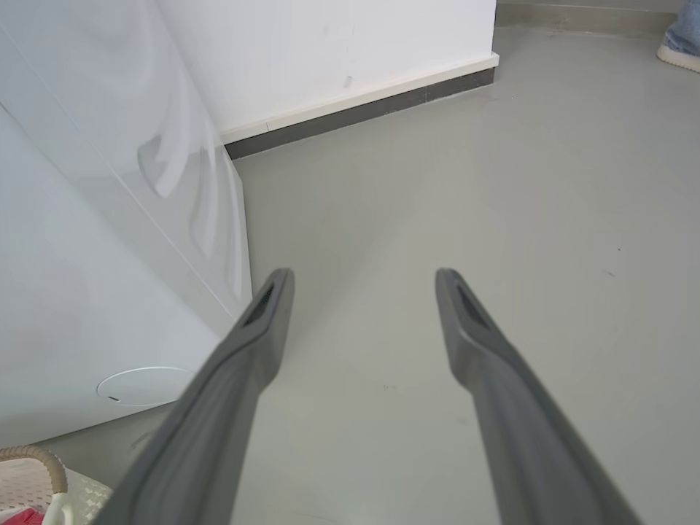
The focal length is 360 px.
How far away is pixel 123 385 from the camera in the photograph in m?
0.426

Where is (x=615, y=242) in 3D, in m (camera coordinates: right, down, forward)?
(0.431, -0.033, 0.569)

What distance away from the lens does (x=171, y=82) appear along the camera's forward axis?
0.537 metres

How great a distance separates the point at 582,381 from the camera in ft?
1.479

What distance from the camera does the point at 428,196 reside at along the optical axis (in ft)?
2.305

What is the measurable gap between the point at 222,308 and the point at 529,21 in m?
1.271

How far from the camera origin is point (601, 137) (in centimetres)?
72.6

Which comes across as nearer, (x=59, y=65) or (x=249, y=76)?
(x=59, y=65)

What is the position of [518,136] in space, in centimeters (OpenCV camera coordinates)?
(36.6, -27.4, 76.8)

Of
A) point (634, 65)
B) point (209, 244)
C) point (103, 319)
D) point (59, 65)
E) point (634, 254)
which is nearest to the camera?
point (59, 65)

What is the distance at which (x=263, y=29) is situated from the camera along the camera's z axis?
703 millimetres

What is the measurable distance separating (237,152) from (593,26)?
108.8 centimetres

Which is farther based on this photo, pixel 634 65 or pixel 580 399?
pixel 634 65

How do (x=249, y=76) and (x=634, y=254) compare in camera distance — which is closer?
(x=634, y=254)

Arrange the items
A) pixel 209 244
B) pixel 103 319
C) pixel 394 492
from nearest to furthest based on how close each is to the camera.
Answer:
pixel 103 319 < pixel 394 492 < pixel 209 244

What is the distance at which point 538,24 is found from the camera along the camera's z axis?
3.568 ft

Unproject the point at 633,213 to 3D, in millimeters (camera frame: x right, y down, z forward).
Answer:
(485, -85, 597)

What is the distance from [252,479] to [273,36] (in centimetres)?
77.2

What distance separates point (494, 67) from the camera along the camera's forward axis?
33.86 inches

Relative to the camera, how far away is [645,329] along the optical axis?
0.477 metres

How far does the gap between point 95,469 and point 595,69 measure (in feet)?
4.274

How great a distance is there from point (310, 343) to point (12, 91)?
43.3cm

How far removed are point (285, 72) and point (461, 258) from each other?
1.794 ft
